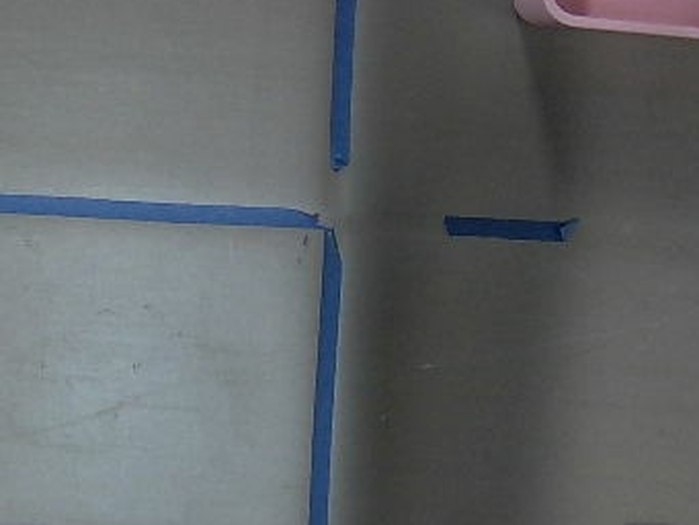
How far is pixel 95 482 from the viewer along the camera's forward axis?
509mm

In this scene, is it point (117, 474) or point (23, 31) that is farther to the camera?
point (117, 474)

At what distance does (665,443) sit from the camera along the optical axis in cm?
51.5

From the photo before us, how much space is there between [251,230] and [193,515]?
158 millimetres

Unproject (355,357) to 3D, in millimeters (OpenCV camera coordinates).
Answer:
(3, 49, 502)

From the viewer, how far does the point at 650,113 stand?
0.484m

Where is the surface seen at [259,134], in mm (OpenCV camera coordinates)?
(-46, -65, 480)

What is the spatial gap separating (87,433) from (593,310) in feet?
0.894

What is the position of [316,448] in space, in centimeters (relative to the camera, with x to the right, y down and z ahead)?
(-1.8, 9.8, 51.0)

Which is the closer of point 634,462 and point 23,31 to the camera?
point 23,31

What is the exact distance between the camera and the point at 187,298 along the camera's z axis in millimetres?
493

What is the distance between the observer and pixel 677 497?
0.520 metres

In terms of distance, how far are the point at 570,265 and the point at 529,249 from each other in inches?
0.88

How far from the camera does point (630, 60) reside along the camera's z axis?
18.86 inches

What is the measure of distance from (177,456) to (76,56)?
217mm

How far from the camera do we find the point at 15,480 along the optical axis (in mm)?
508

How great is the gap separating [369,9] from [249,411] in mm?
217

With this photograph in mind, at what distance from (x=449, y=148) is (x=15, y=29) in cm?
22.9

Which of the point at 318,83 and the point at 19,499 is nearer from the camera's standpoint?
the point at 318,83

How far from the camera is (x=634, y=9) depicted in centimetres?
47.2

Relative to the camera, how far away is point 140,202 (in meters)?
0.483
